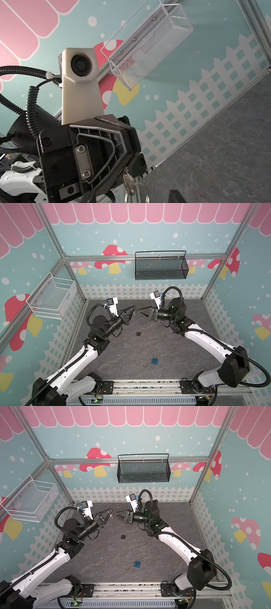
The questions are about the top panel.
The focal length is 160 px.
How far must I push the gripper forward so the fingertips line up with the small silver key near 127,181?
0.035m.
